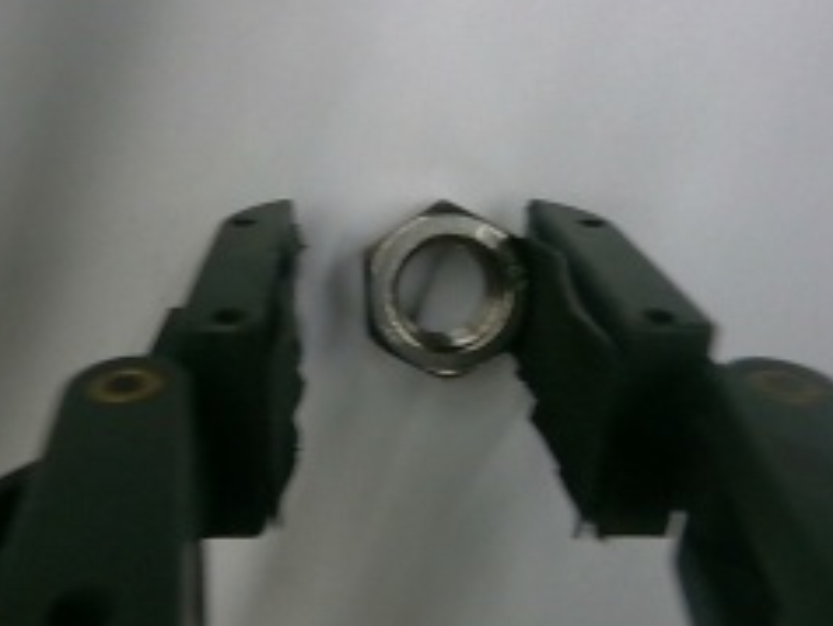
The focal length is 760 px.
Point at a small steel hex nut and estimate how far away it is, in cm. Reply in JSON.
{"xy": [446, 354], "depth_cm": 9.5}
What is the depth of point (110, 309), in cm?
11.2
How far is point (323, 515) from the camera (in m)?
0.12
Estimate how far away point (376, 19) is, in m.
0.11
